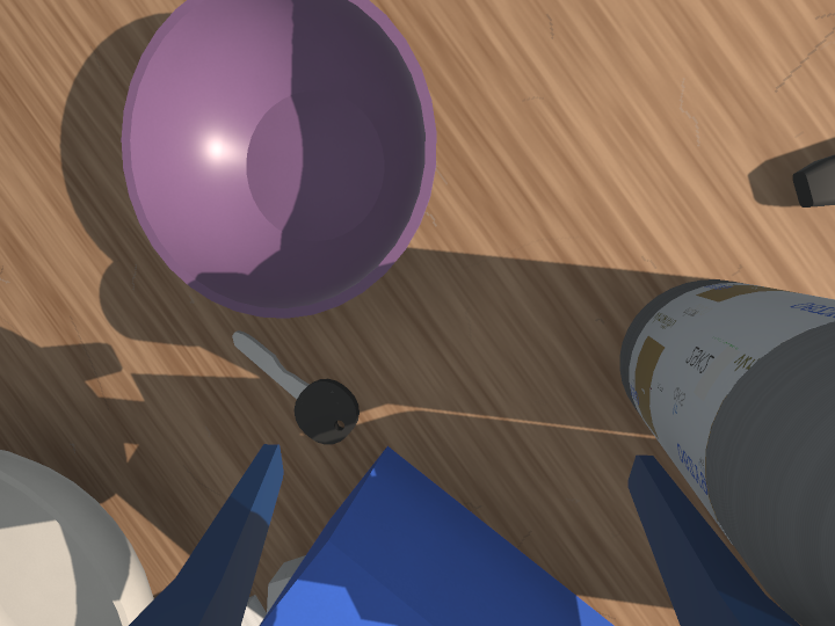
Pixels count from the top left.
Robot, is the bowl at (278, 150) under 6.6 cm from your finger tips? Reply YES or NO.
NO
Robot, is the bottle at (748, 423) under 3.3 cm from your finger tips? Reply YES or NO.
NO
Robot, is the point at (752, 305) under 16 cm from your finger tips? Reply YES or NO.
YES
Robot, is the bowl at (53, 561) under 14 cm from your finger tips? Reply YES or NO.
NO
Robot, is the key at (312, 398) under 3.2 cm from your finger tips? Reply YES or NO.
NO
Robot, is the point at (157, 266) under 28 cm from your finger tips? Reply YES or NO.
YES
